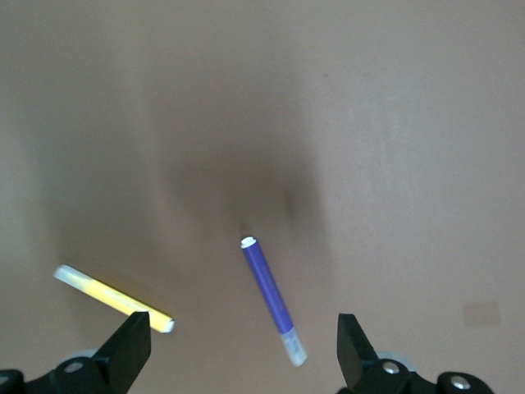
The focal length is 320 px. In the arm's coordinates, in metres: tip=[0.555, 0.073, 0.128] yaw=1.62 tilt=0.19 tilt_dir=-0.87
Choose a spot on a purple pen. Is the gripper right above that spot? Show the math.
Purple pen: pixel (272, 299)
Spot straight below the gripper: (276, 238)
Error right in the image ≈ -0.004 m
Error up in the image ≈ -0.059 m
Image right, in the arm's axes = (cos(yaw), sin(yaw)) = (cos(1.62), sin(1.62)) = (-0.049, 0.999)
Image up, in the arm's axes = (-sin(yaw), cos(yaw)) = (-0.999, -0.049)
Move = error right × image right + error up × image up = -0.004 × (-0.049, 0.999) + (-0.059) × (-0.999, -0.049) = (0.059, -0.001) m
Goal = tip + move = (0.555, 0.073) + (0.059, -0.001) = (0.614, 0.072) m
Length of the move = √(0.059² + (-0.001)²) = 0.059 m
Lined up (within 0.02 m)? 0.059 ≥ 0.02, so no
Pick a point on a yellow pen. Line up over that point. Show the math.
Yellow pen: pixel (112, 296)
Spot straight below the gripper: (276, 238)
Error right in the image ≈ -0.167 m
Error up in the image ≈ -0.065 m
Image right, in the arm's axes = (cos(yaw), sin(yaw)) = (cos(1.62), sin(1.62)) = (-0.049, 0.999)
Image up, in the arm's axes = (-sin(yaw), cos(yaw)) = (-0.999, -0.049)
Move = error right × image right + error up × image up = -0.167 × (-0.049, 0.999) + (-0.065) × (-0.999, -0.049) = (0.073, -0.164) m
Goal = tip + move = (0.555, 0.073) + (0.073, -0.164) = (0.628, -0.091) m
Length of the move = √(0.073² + (-0.164)²) = 0.180 m
Lined up already (within 0.02 m)? 0.180 ≥ 0.02, so no
